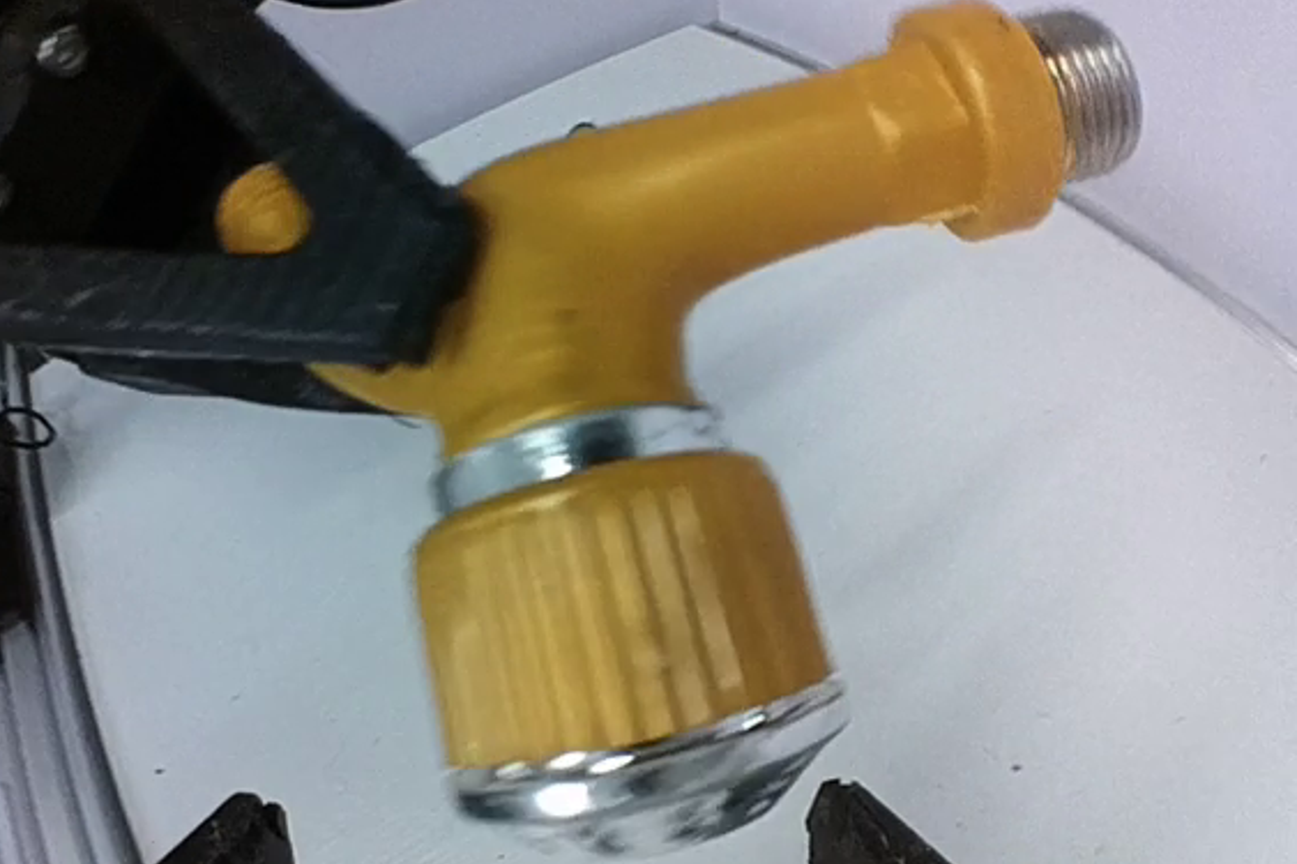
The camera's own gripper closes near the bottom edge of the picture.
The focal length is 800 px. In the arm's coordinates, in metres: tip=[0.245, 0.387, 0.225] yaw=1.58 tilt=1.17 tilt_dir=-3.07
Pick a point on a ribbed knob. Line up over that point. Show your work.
Ribbed knob: at (618, 634)
Spot straight below the gripper: (560, 836)
Gap right in the picture ~ 0.011 m
Gap up in the picture ~ 0.007 m
Picture right, in the arm's axes = (cos(yaw), sin(yaw)) = (cos(1.58), sin(1.58)) = (-0.009, 1.000)
Picture up, in the arm's axes = (-sin(yaw), cos(yaw)) = (-1.000, -0.009)
Move = gap right * picture right + gap up * picture up = 0.011 * (-0.009, 1.000) + 0.007 * (-1.000, -0.009) = (-0.007, 0.011) m
New position = tip + move = (0.245, 0.387) + (-0.007, 0.011) = (0.238, 0.398) m
Distance to move = sqrt((-0.007)**2 + 0.011**2) = 0.013 m
Lined up to begin with (within 0.02 m)? 0.013 < 0.02, so yes
